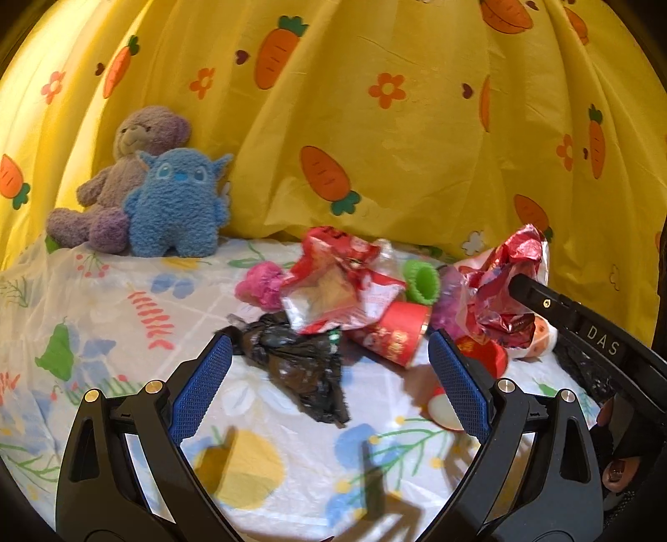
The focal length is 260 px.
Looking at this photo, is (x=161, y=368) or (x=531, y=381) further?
(x=531, y=381)

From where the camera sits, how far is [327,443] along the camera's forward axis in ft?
0.525

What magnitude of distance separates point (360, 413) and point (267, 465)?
9.3cm

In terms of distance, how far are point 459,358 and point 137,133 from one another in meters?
0.616

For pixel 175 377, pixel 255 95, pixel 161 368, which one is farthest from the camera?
pixel 255 95

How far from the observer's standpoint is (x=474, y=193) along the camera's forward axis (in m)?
0.435

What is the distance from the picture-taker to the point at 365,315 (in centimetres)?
22.3

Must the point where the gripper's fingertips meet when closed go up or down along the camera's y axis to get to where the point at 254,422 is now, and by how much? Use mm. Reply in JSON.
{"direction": "down", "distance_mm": 88}

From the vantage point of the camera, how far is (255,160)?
0.394 meters

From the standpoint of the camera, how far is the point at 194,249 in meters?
0.387

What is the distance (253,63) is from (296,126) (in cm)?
16.6

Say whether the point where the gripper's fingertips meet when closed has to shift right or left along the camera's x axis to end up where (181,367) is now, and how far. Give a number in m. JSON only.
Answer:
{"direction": "left", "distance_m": 0.056}

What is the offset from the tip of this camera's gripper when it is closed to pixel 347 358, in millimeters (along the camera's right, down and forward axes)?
(19, 64, 129)

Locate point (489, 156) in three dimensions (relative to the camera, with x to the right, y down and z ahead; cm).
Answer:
(37.4, -25.5, 47.1)

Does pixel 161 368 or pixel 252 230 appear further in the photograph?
pixel 252 230

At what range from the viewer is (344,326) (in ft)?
0.726

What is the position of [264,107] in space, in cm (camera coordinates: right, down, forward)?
(-11.1, -26.6, 35.7)

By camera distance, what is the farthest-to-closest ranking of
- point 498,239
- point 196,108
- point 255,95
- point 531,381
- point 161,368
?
point 498,239 → point 196,108 → point 255,95 → point 531,381 → point 161,368

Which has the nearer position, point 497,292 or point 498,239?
point 497,292

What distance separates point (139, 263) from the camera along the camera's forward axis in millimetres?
308

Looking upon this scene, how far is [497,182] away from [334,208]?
16.49 inches

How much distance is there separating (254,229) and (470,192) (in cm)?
42.3

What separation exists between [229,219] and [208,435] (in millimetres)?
369

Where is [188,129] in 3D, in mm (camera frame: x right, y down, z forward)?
(-328, -316, 458)

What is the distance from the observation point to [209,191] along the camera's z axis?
1.292 feet

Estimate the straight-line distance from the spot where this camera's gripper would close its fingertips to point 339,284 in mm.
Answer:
96

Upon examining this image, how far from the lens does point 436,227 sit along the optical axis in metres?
0.490
